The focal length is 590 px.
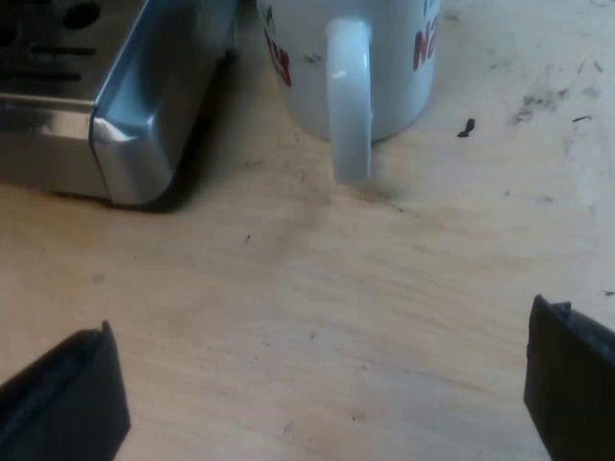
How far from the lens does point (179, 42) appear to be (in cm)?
27.8

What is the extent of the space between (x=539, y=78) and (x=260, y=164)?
0.495 ft

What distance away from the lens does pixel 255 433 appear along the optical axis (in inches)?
9.31

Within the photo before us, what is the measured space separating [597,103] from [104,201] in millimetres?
252

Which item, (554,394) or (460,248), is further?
(460,248)

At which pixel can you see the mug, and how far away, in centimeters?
(384, 68), 25.7 centimeters

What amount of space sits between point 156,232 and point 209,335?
0.063m

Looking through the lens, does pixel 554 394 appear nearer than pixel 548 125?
Yes

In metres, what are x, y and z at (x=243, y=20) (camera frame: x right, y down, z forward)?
(-0.043, -0.131, 0.350)

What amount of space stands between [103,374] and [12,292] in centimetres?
21.5

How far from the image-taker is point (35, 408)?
0.080m

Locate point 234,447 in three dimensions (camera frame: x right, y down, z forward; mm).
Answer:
(-32, 82, 235)

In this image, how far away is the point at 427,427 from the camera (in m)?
0.230

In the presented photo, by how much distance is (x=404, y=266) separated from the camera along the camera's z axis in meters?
0.265

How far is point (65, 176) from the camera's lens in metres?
0.274

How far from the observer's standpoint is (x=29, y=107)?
25.4 centimetres

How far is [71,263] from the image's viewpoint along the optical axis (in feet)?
0.934
